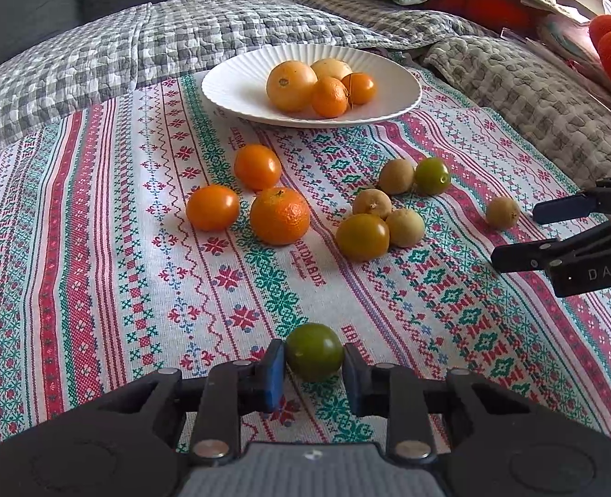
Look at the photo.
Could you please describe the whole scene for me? A black gripper holds a small round green item above a patterned cloth with red, green and blue decorative bands. Orange, green and brownish round items lie on the cloth, and a white plate behind them holds several more. Grey and white checked fabric lies in the background, and part of another black gripper reaches in from the right.
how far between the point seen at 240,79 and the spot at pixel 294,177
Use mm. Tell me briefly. Around 151 mm, point to point.
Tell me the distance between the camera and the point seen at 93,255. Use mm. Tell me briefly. Depth: 202 mm.
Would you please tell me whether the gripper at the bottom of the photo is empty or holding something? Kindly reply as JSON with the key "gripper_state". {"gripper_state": "holding something"}
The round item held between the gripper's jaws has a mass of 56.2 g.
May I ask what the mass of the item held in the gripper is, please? The item held in the gripper has a mass of 56.2 g.
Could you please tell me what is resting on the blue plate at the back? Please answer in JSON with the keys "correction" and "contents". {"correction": "The plate is white, not blue.", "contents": "several round orange and tan items"}
